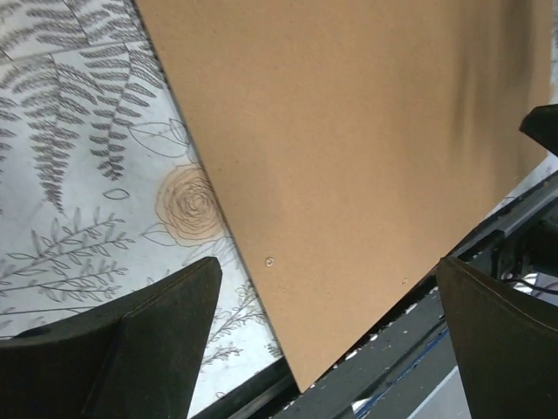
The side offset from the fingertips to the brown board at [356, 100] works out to 0.015m right.
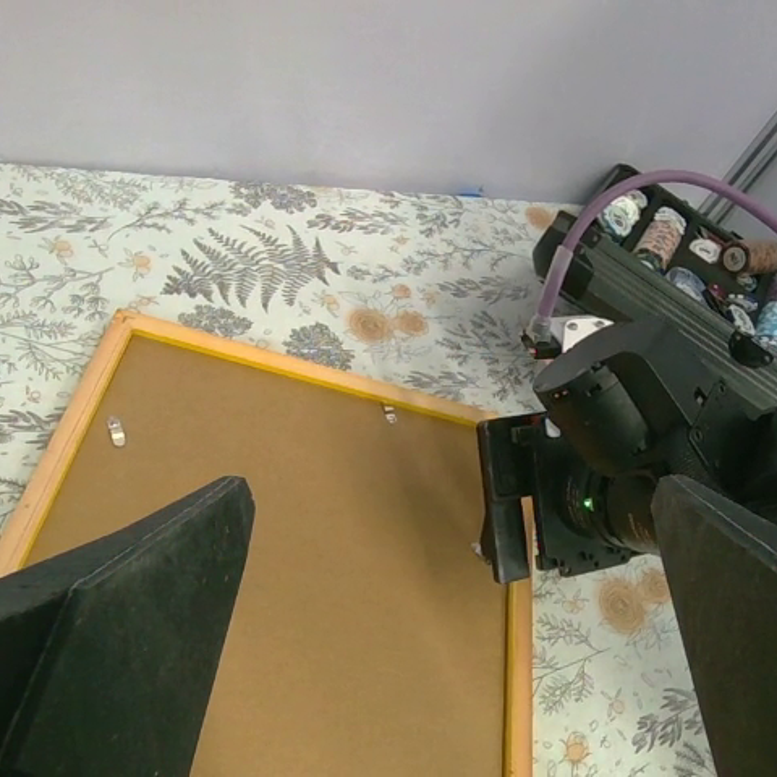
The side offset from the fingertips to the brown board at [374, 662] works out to 0.057m left.
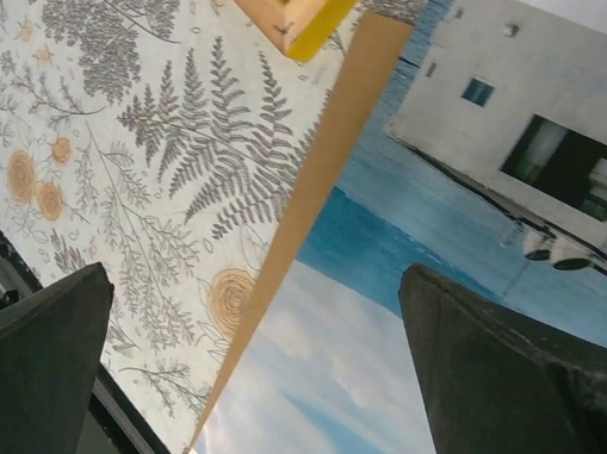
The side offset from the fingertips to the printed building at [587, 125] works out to 0.112m right.
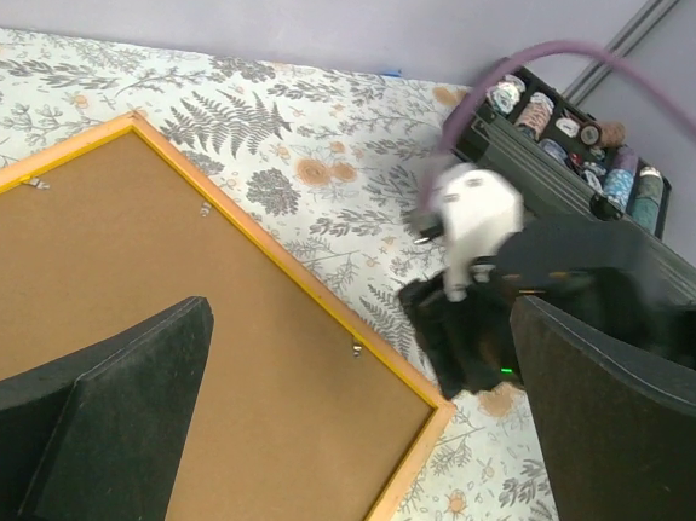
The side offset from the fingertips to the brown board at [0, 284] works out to 0.291m left.
